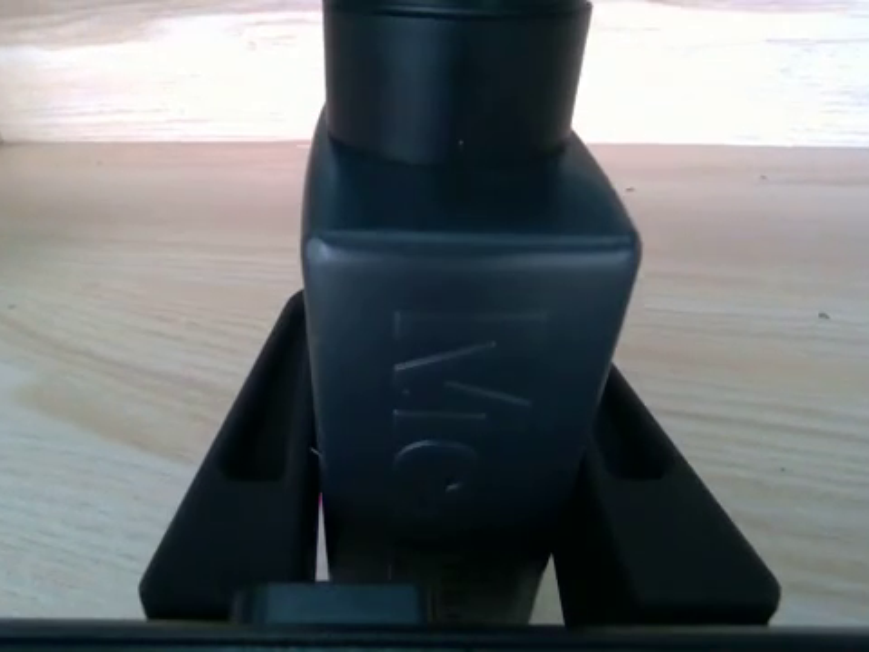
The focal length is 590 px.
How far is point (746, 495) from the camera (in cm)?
15.3
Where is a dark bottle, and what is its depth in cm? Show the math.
Location: (475, 245)
Edges: (305, 272), (636, 272)
Apparent size = 636 - 305 = 331 px
True size ≈ 3.4 cm
Depth = focal length * true size / apparent size = 590 * 3.4 / 331 = 6.1 cm
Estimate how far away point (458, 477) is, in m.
0.08
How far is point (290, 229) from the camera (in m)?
0.31
